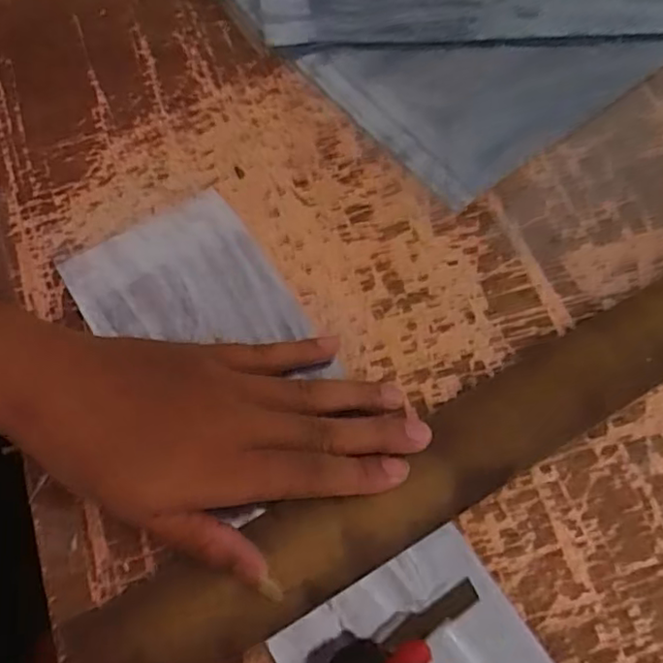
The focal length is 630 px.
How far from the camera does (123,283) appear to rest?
338 millimetres

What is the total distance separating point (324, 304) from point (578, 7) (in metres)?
0.292

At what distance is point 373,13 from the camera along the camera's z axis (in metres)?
0.443

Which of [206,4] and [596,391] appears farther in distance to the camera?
[206,4]

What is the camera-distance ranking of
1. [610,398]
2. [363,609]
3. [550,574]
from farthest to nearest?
[610,398]
[550,574]
[363,609]

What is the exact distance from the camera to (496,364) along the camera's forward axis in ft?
1.208

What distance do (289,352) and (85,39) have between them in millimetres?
266

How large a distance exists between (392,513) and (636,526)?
0.408 feet

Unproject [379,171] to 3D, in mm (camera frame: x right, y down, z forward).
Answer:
(26, -99, 405)

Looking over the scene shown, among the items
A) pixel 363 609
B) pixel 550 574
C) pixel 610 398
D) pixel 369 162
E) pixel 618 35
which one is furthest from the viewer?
pixel 618 35

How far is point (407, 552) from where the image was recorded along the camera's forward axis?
30.9 cm

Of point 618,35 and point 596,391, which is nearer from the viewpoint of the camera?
point 596,391

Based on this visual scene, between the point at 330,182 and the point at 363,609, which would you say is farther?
the point at 330,182

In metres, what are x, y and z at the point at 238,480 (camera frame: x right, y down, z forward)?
(-0.042, 0.065, 0.271)

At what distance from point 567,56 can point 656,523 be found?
0.307 m

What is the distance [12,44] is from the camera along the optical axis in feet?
1.323

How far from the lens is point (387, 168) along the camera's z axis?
0.407 metres

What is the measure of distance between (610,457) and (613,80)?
0.264m

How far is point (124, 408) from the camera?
0.844 ft

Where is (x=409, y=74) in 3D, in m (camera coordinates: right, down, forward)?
(0.047, -0.168, 0.434)

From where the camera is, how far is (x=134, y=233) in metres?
0.351

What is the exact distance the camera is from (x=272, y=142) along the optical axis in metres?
0.399

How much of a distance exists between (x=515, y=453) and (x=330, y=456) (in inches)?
3.88
